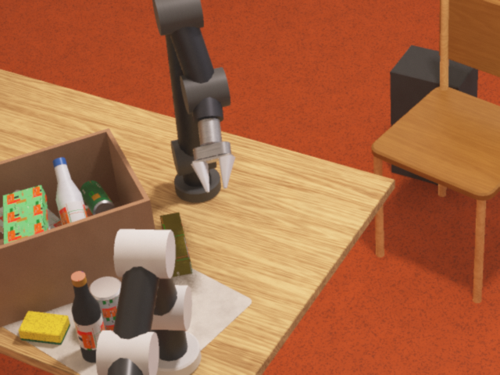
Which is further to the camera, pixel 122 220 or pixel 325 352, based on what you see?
pixel 325 352

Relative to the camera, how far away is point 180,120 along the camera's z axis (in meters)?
3.045

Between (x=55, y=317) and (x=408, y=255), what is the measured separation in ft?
5.813

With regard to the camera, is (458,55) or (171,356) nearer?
(171,356)

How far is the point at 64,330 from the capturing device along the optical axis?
2.872 m

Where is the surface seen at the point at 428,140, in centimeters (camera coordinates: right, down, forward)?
(56.3, -14.9, 409.5)

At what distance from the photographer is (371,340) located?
408.3 centimetres

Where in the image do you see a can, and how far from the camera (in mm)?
(95, 198), 3027 mm

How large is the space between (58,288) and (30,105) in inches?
32.16

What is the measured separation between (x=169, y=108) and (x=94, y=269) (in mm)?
2248

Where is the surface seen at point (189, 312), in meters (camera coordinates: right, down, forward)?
(-0.126, 0.262, 2.710)

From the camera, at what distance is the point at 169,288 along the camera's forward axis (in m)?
2.598

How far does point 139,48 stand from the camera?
5.479m

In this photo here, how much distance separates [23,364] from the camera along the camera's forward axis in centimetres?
412.5

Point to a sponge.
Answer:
(44, 327)

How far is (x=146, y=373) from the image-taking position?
2444mm

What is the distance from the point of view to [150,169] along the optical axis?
3319mm

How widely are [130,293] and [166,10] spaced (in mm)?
657

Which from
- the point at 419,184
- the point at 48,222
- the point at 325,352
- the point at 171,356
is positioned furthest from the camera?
the point at 419,184
